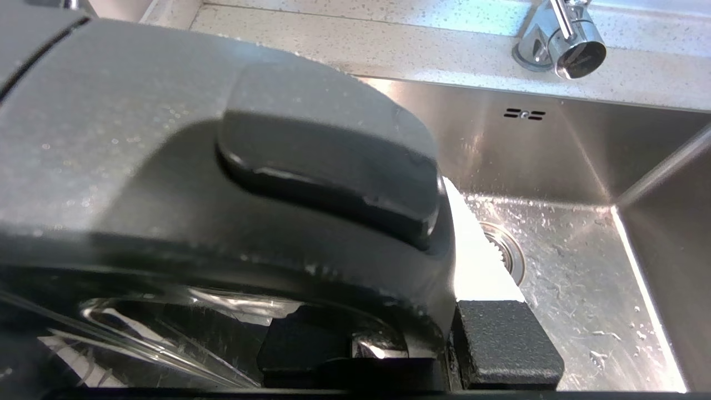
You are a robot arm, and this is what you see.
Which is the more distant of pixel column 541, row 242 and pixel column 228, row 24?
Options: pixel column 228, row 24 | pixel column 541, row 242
pixel column 541, row 242
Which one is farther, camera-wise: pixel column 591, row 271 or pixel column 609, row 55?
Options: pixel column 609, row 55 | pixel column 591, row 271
pixel column 591, row 271
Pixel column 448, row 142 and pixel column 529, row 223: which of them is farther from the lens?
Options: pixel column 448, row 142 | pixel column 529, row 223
pixel column 529, row 223
